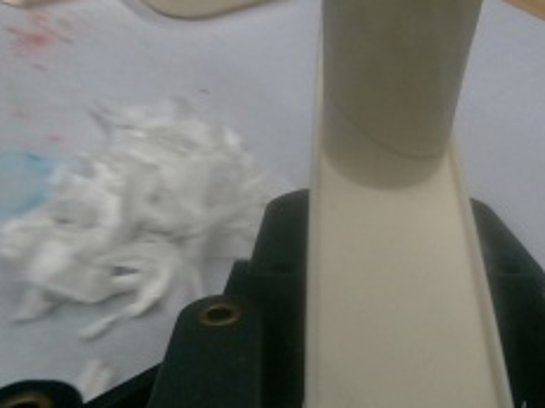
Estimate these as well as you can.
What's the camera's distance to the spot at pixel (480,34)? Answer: 372 mm.
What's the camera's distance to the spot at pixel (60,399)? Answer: 63 mm.
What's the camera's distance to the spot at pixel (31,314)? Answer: 202 mm.
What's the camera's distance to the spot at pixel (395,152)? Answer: 92 mm.
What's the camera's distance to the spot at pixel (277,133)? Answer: 281 mm.
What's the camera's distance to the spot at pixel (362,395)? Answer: 67 mm.
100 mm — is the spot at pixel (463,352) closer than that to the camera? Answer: Yes.
